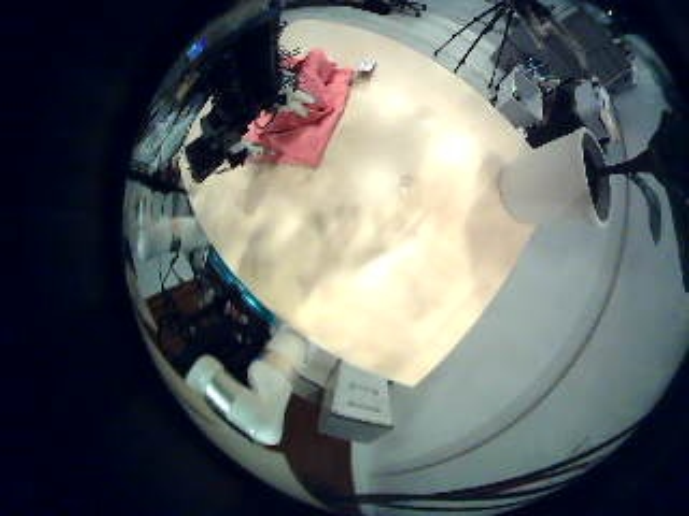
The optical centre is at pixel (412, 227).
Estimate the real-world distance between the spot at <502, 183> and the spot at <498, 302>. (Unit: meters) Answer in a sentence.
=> The distance is about 0.697 m.
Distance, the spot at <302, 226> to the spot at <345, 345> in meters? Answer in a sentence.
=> My estimate is 0.283 m.
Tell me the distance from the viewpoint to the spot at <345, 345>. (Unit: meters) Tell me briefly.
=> Approximately 0.304 m.
